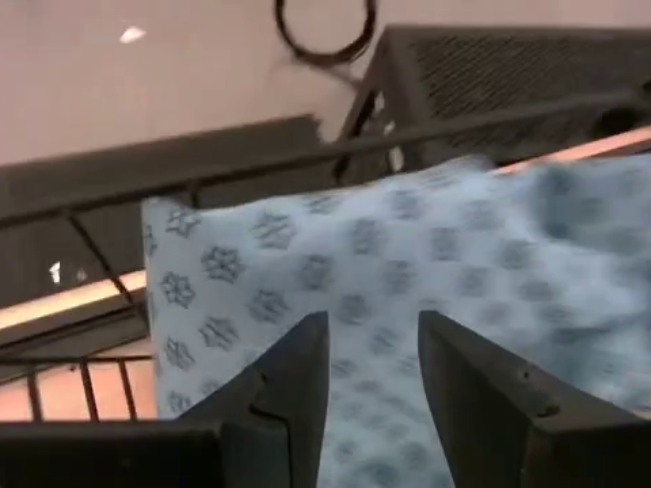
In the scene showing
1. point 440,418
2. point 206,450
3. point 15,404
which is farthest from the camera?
point 15,404

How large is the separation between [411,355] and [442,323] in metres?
0.06

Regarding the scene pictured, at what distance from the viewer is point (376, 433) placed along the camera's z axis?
0.15m

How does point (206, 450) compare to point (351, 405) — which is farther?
point (351, 405)

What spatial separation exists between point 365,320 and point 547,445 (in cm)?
10.3

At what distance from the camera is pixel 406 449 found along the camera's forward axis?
154 mm

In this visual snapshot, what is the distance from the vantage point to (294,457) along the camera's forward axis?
0.06 metres

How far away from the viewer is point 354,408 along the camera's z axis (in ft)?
0.50

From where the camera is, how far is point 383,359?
0.15 m

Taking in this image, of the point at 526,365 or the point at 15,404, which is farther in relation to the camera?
the point at 15,404

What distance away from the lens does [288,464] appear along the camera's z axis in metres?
0.06

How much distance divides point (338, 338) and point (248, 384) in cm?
9.0

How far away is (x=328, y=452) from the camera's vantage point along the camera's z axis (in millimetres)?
154

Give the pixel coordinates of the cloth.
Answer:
(440,244)

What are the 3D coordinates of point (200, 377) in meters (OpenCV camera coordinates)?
(-0.045, 0.048, 0.157)

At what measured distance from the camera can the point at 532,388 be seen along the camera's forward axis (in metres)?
0.07

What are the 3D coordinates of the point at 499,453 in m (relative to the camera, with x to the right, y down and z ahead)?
(0.026, 0.032, 0.065)
